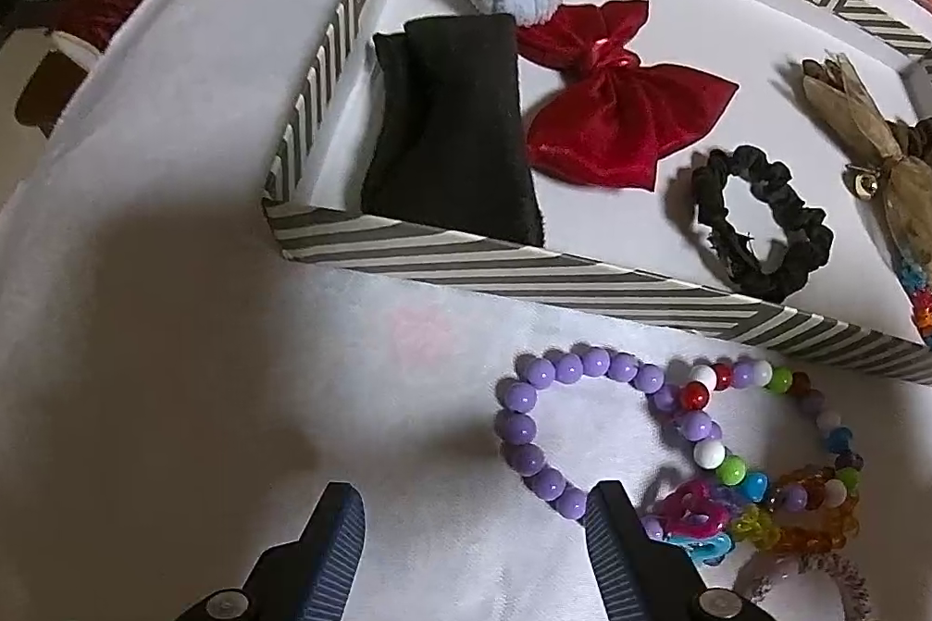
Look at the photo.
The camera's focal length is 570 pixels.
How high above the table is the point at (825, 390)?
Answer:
Roughly 0 mm
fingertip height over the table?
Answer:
Roughly 32 mm
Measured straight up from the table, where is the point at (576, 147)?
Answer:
Roughly 19 mm
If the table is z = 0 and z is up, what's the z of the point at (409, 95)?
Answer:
Roughly 28 mm
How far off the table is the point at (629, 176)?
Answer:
Roughly 18 mm
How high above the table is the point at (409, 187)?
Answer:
Roughly 30 mm
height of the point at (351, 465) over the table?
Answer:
Roughly 0 mm
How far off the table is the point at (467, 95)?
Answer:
Roughly 37 mm
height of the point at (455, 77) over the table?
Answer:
Roughly 35 mm
